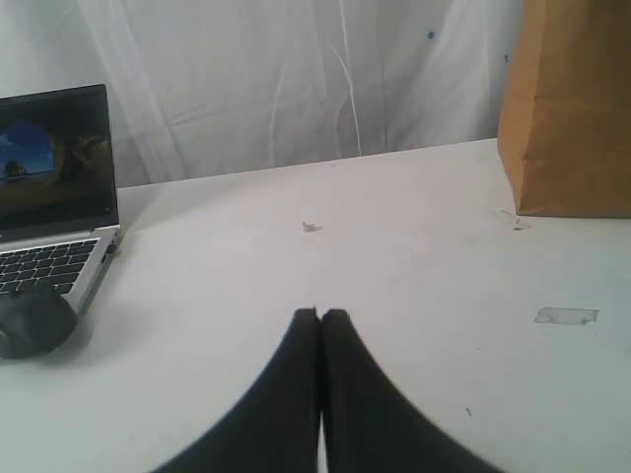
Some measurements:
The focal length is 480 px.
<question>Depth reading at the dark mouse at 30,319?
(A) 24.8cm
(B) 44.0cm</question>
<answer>(B)</answer>
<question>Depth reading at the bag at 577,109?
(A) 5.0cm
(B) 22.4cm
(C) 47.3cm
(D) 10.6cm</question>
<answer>(C)</answer>
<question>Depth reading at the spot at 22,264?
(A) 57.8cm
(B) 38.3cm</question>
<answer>(A)</answer>
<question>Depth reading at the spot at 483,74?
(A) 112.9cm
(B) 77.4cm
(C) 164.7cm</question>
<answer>(B)</answer>
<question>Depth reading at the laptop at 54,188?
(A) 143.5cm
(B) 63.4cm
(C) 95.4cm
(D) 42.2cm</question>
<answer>(B)</answer>
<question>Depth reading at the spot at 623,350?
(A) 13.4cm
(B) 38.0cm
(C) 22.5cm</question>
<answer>(B)</answer>
